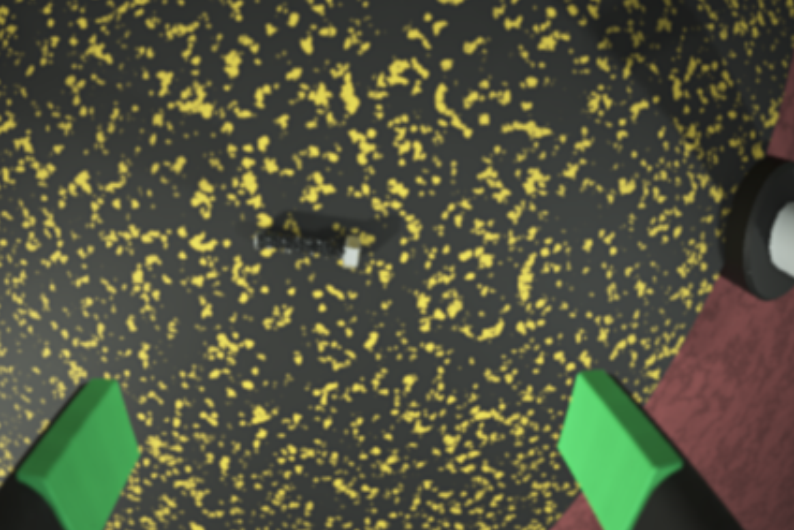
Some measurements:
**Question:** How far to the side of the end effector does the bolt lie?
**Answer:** 14 millimeters to the left

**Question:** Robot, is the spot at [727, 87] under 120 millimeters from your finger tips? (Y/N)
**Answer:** N

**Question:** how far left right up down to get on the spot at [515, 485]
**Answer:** 109 millimeters to the right; 149 millimeters down

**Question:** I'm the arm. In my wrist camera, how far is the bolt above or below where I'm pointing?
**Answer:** 15 millimeters up

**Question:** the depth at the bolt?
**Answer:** 188 millimeters

